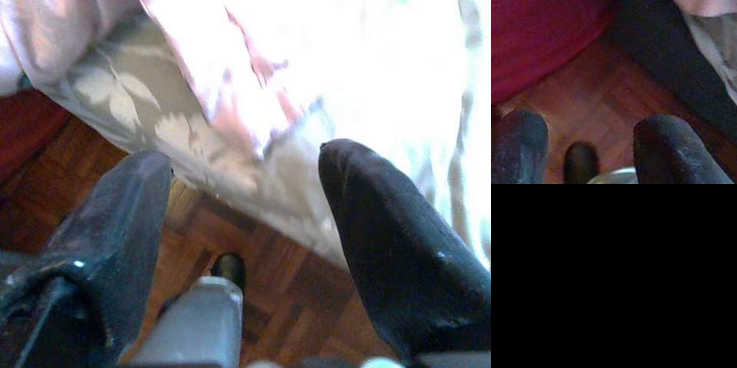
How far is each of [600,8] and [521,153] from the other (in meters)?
0.47

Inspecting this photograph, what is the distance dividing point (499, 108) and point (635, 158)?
565 millimetres

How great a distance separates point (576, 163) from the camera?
24.52 inches

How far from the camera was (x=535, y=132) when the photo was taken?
0.09 meters

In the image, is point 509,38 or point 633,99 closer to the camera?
point 509,38

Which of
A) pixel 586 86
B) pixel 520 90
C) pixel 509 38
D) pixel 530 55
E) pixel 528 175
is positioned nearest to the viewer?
pixel 528 175

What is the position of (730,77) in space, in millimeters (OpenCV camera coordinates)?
(156, -19, 474)

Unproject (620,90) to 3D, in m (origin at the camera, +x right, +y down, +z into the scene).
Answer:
(0.011, -0.002, 0.673)

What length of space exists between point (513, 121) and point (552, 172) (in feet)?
1.87

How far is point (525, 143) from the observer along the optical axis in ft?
0.26

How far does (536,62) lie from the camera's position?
50.9cm

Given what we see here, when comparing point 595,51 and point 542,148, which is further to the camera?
point 595,51

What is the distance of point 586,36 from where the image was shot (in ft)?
1.82

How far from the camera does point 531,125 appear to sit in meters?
0.09

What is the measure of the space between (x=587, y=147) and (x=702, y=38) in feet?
1.01

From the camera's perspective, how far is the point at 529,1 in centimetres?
35.5

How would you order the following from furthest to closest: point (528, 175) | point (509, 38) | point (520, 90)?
1. point (520, 90)
2. point (509, 38)
3. point (528, 175)

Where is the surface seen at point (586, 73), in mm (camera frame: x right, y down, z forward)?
(-57, -37, 664)

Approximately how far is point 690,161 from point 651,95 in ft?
2.01

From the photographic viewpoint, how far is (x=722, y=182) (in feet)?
0.23

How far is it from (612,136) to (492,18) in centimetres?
39.2

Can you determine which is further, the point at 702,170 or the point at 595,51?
the point at 595,51

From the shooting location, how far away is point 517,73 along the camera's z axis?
1.620ft
